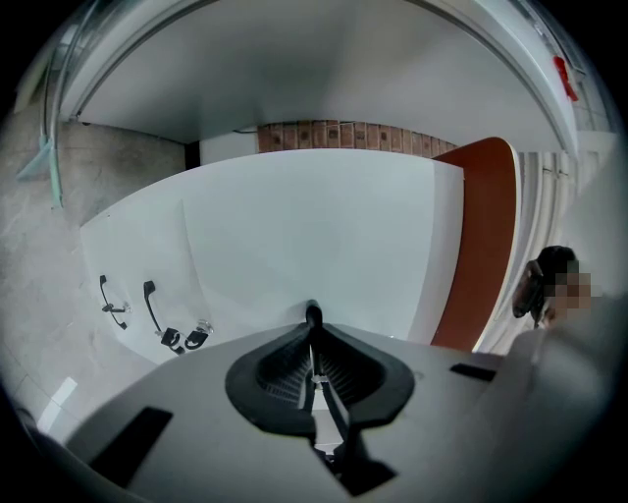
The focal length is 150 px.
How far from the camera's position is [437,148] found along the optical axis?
56.2 cm

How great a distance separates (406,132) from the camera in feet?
1.776

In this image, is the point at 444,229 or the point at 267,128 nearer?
the point at 444,229

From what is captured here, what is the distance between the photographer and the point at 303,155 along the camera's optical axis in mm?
95

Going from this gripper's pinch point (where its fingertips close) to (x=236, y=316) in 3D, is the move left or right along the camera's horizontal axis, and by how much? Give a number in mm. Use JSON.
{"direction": "left", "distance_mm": 82}

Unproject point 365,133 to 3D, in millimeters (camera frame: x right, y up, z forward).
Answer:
(226, 521, 550)

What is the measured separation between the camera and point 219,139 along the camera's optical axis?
49.4 cm

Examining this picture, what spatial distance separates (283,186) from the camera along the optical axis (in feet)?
0.323

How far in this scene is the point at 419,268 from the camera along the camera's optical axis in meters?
0.129

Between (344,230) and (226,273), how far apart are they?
4.00 inches

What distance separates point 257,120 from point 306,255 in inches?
24.85

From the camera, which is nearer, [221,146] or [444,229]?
[444,229]

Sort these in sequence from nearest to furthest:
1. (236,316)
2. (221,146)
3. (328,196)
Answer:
(328,196)
(236,316)
(221,146)

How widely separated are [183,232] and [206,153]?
68.9 cm

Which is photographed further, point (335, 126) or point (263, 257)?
point (335, 126)

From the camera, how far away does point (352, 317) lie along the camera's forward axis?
0.141 metres

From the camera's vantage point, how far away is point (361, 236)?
4.47 inches

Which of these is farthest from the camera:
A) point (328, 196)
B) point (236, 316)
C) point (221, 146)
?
point (221, 146)

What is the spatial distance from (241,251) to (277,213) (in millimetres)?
40

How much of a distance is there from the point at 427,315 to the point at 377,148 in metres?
0.703

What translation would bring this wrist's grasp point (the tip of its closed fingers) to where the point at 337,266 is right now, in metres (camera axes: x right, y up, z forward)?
(0.010, 0.039, 0.008)

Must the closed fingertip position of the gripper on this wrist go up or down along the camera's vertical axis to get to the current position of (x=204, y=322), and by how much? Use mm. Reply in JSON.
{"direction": "down", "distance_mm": 26}

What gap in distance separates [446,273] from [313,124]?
0.712 metres

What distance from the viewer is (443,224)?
0.401ft

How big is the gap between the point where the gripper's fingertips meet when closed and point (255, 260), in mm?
70

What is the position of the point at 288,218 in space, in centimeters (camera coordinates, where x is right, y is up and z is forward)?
(-1.9, 2.2, 10.5)

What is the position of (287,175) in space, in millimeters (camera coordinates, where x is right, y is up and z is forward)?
(-20, 52, 97)
